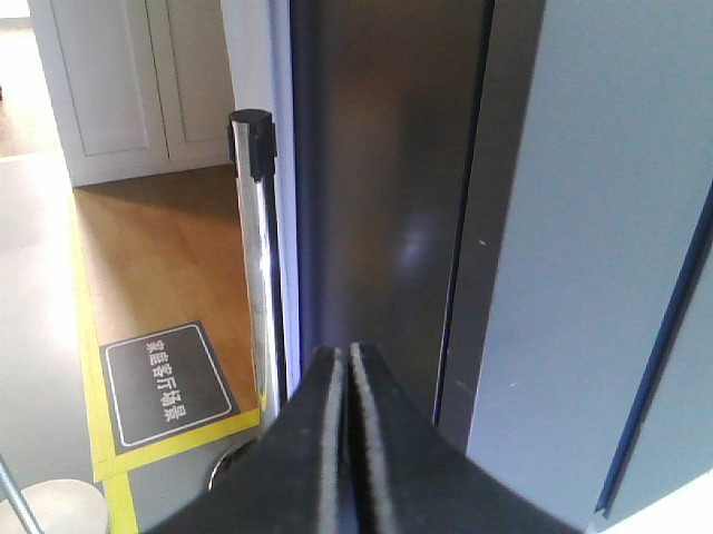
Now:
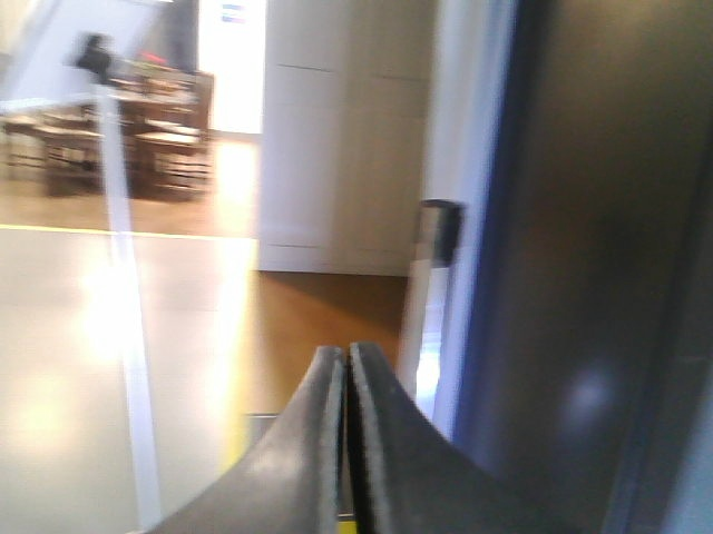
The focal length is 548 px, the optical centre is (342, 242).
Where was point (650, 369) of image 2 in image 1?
[455, 251]
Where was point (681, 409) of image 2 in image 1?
[483, 284]
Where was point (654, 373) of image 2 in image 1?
[459, 254]
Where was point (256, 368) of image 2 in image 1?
[102, 296]
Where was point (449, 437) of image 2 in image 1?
[305, 323]
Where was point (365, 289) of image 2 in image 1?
[203, 184]
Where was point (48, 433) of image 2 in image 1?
out of view
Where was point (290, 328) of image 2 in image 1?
[130, 244]
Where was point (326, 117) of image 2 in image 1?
out of view
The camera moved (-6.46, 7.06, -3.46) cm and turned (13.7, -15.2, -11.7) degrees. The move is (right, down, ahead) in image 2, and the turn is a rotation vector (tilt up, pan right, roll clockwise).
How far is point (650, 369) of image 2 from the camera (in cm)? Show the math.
Same point in image 1: (455, 251)
Lens distortion: small
Without the rotation = (455, 251) rotated by (-13.7, 15.2, 11.7) degrees = (608, 436)
Shift in y = 436 - 369 = 67 px
Pixels from centre = 436 - 242 = 194 px
Depth = (focal length * move down - pixels from centre * move ahead) / shift = (548 * 7.06 - 194 * (-3.46)) / 67 = (3868.88 - (-671.24)) / 67 = 4540.12 / 67 = 67.8 cm
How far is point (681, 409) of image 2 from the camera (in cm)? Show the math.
Same point in image 1: (483, 284)
Lens distortion: small
Without the rotation = (483, 284) rotated by (-13.7, 15.2, 11.7) degrees = (639, 484)
Shift in y = 484 - 409 = 75 px
Pixels from centre = 484 - 242 = 242 px
Depth = (focal length * move down - pixels from centre * move ahead) / shift = (548 * 7.06 - 242 * (-3.46)) / 75 = (3868.88 - (-837.32)) / 75 = 4706.2 / 75 = 62.7 cm
